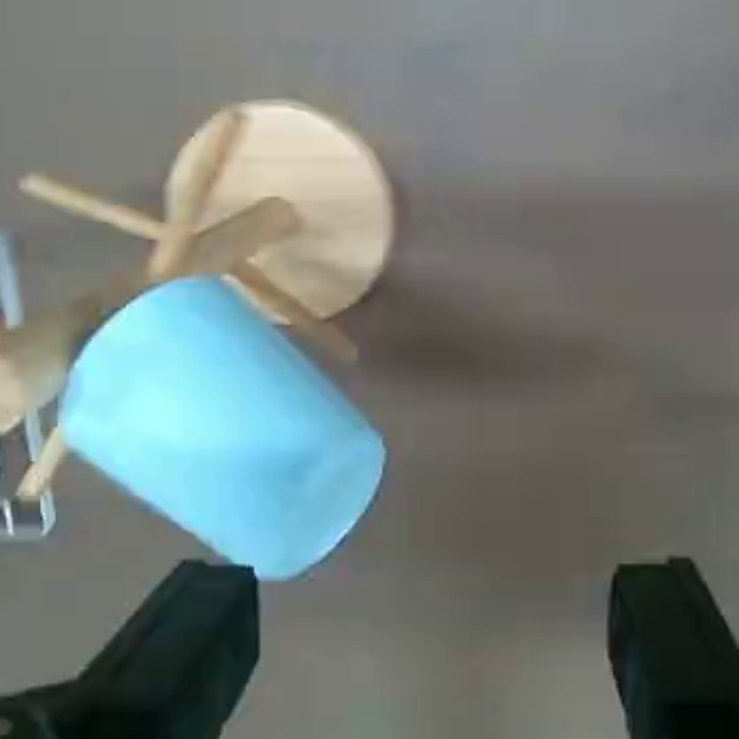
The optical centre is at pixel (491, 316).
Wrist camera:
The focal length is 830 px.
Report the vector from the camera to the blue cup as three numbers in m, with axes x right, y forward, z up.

(-0.091, 0.252, -0.026)

